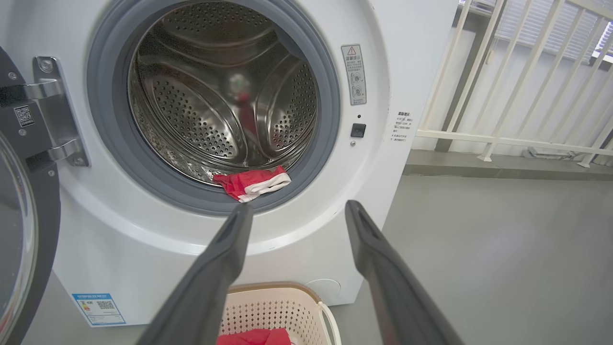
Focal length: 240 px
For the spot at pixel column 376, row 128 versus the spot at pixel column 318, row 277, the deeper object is the spot at pixel column 318, row 277.
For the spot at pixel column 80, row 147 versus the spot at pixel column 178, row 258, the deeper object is the spot at pixel column 178, row 258.
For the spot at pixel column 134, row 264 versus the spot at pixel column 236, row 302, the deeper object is the spot at pixel column 236, row 302.
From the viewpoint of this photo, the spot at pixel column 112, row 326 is 0.459 metres away.
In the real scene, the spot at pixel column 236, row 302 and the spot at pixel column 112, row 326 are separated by 0.276 metres, point to point.
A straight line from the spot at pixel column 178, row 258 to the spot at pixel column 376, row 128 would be 0.382 metres long.
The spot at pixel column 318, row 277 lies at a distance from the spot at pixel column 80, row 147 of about 0.440 metres.
